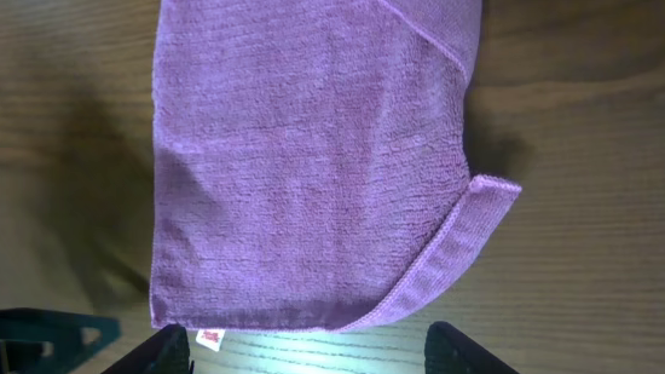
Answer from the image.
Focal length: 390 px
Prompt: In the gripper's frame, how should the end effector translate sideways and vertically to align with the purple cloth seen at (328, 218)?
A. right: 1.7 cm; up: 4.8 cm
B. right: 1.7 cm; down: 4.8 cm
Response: B

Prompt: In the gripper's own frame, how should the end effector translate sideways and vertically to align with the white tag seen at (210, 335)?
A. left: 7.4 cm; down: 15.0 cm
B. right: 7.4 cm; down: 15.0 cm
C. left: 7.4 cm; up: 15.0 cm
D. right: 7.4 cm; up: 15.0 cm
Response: A

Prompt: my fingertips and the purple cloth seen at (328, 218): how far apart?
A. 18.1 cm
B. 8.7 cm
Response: A

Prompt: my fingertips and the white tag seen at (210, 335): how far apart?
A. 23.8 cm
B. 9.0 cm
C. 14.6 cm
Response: A

